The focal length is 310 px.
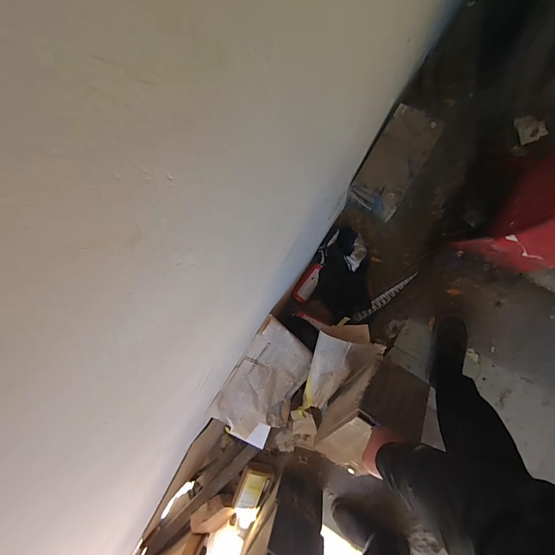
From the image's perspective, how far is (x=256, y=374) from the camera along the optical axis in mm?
973

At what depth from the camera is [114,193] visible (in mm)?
180

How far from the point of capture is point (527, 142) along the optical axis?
1112 millimetres

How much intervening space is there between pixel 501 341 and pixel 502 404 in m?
0.216

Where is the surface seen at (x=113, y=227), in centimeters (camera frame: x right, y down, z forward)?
(-10.0, -3.1, 19.0)

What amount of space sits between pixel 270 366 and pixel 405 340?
0.518 metres

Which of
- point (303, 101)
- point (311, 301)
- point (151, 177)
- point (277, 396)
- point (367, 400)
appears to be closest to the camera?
point (151, 177)

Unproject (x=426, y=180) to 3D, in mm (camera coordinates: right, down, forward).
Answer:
(530, -346, 1108)

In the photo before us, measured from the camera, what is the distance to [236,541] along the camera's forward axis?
115.2 centimetres

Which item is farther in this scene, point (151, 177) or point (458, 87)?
point (458, 87)

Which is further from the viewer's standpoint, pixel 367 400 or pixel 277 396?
pixel 277 396

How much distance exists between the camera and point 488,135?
1130 mm

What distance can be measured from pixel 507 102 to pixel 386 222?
1.773 feet

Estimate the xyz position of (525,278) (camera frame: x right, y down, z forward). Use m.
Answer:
(0.861, 0.003, 1.081)

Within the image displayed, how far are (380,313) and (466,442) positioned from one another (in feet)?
1.695

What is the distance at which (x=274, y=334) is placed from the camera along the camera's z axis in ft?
3.190

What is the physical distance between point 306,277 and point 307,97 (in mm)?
628

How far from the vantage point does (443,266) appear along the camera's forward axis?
112.6cm

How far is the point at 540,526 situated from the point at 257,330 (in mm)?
747

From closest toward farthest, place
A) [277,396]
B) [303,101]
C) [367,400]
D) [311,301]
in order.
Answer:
[303,101], [367,400], [277,396], [311,301]

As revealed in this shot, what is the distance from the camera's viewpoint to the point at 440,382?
1042mm

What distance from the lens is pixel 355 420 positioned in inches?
30.67
